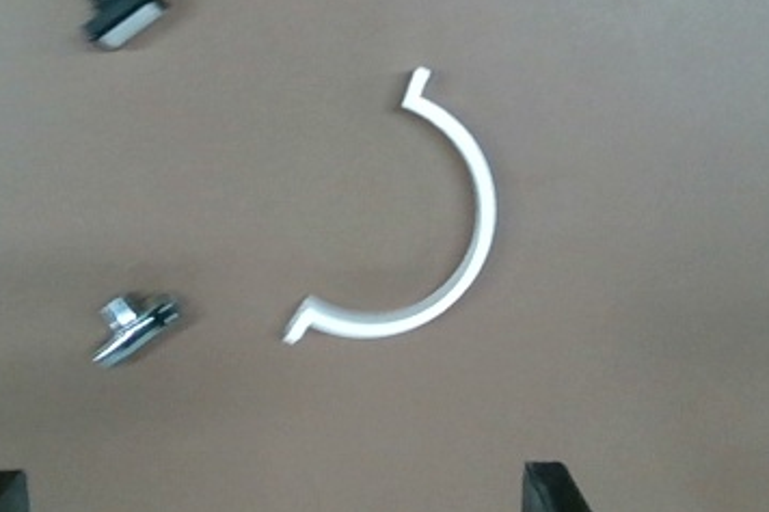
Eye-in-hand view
Fingertips to the curved white strip, what's the distance, in cm? Roughly is fine. Leave out the unit.
39

